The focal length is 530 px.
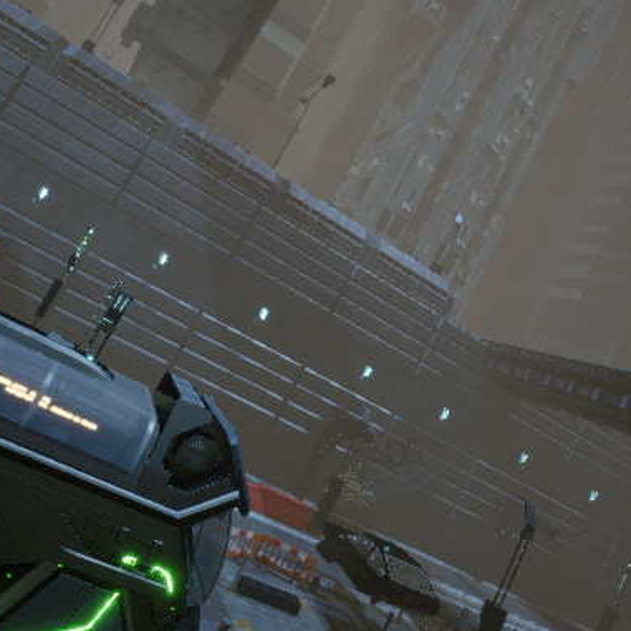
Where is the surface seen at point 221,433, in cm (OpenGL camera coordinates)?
(-163, -193, -904)

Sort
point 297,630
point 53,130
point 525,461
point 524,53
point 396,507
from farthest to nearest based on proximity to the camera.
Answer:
1. point 524,53
2. point 525,461
3. point 396,507
4. point 53,130
5. point 297,630

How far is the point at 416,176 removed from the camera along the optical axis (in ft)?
147

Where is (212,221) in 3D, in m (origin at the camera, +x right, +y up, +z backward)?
(-5.05, 4.66, -25.02)

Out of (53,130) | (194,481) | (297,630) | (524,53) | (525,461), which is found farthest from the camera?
(524,53)

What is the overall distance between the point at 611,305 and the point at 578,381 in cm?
3446

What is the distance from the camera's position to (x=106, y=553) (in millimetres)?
7806

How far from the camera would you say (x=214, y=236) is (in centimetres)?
2505

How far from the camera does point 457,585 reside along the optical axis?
28.8m

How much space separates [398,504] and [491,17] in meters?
41.1

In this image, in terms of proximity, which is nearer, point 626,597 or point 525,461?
point 525,461

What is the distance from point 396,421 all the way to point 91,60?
23868mm

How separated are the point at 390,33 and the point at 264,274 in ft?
142

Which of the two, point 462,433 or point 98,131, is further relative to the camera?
point 462,433

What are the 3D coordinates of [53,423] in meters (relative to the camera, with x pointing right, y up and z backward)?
(-4.82, -1.93, -9.57)

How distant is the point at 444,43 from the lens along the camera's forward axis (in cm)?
4876

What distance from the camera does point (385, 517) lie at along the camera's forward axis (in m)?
30.5

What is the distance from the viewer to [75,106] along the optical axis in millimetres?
22051

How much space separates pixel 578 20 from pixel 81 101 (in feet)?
164

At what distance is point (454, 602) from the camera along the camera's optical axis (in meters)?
25.6

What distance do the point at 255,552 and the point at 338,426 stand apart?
34.8ft

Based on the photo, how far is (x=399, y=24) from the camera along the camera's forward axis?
54217 mm

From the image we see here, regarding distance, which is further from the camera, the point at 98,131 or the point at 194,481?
the point at 98,131
